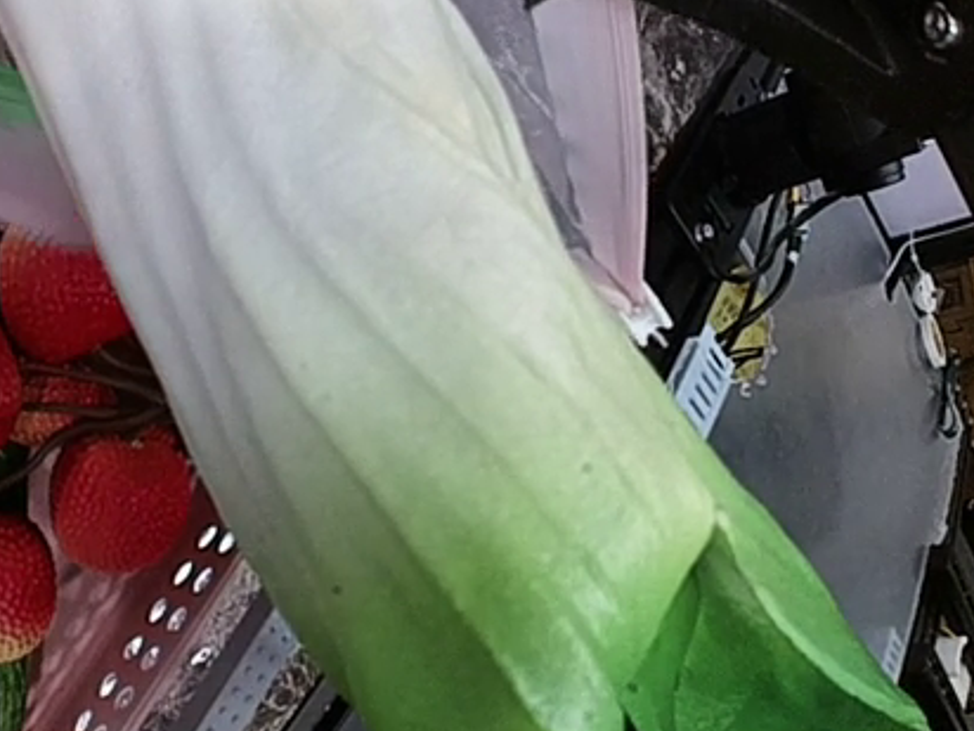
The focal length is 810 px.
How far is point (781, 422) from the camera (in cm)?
52.5
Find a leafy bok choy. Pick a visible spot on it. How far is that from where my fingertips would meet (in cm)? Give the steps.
Where the fingertips would meet: at (507, 692), depth ≈ 9.2 cm
Leafy bok choy: at (469, 495), depth ≈ 5.8 cm
Forward = object depth − fingertip depth = 5.8 − 9.2 = -3.4 cm
Right of the fingertips ≈ -0.4 cm
Down from the fingertips ≈ -3.7 cm
Distance = √(forward² + right² + down²) = √((-3.4)² + (-0.4)² + (-3.7)²) = 5.0 cm
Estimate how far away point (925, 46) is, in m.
0.10
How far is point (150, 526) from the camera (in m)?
0.18
